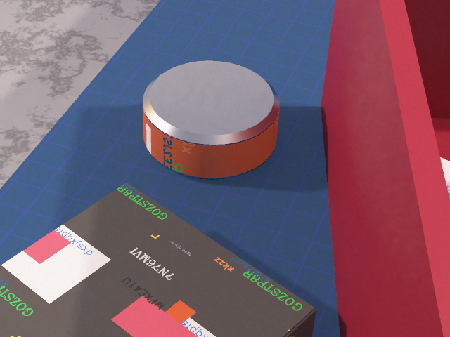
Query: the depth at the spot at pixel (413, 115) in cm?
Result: around 34 cm
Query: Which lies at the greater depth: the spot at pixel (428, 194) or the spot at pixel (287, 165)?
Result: the spot at pixel (287, 165)
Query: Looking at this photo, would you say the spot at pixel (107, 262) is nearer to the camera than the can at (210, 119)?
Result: yes
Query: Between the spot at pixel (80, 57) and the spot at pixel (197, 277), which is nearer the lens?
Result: the spot at pixel (197, 277)
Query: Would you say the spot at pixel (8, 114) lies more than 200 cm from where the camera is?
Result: no
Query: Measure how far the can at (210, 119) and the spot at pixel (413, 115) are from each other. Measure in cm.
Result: around 23 cm
